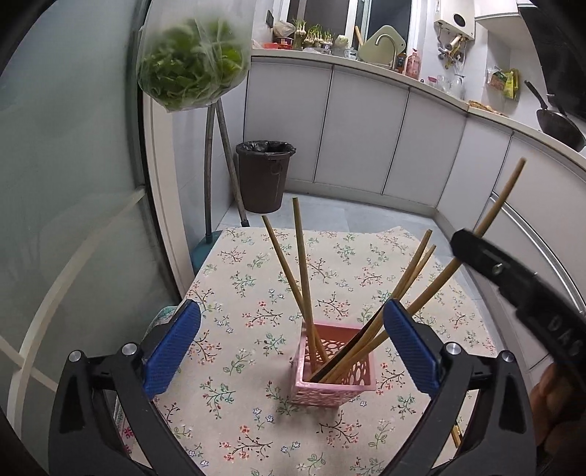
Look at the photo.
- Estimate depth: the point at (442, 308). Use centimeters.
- 36.2 cm
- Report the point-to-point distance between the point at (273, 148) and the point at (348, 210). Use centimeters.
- 51.4 cm
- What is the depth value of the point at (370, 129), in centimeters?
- 100.9 cm
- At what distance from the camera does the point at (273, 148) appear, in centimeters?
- 105.5 cm
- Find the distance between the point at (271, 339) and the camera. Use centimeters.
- 30.3 cm
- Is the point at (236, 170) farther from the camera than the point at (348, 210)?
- no
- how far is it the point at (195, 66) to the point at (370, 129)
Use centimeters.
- 109.9 cm
